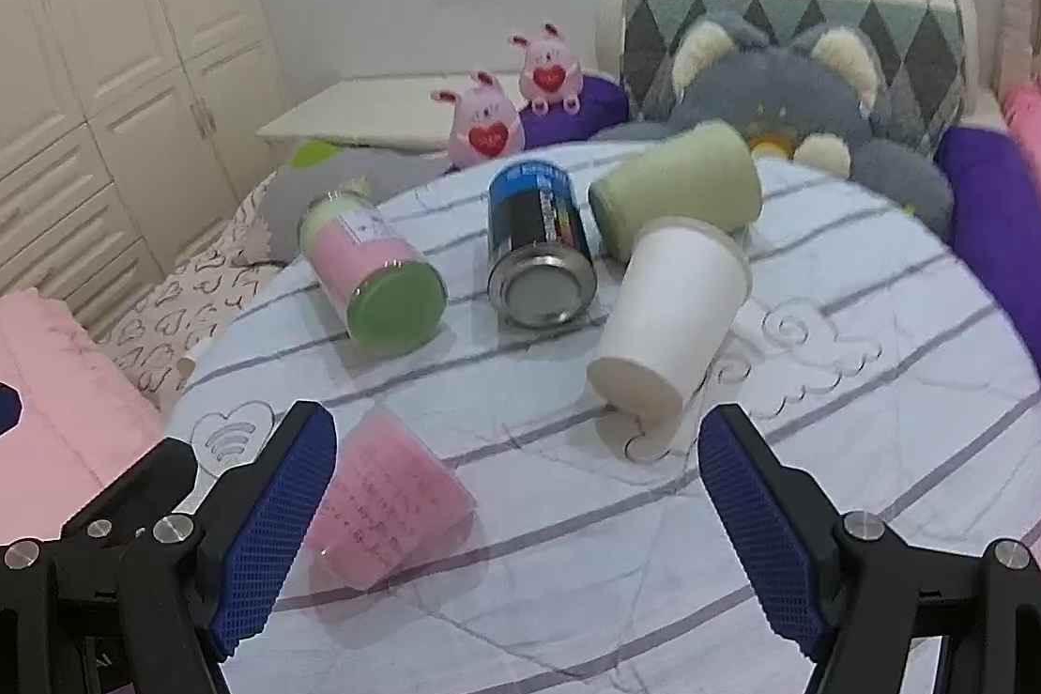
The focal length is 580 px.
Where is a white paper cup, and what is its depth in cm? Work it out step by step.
Pixel: (689, 277)
Edges: (636, 414), (709, 225)
Apparent span = sqrt((709 - 636)**2 + (414 - 225)**2) = 203 px
Real span ~ 10.6 cm
Depth = focal length * real span / apparent span = 580 * 10.6 / 203 = 30.3 cm
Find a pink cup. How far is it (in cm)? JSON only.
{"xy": [391, 494], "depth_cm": 22.1}
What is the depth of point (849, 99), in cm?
79.4
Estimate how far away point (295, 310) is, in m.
0.423
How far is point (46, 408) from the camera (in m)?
0.674
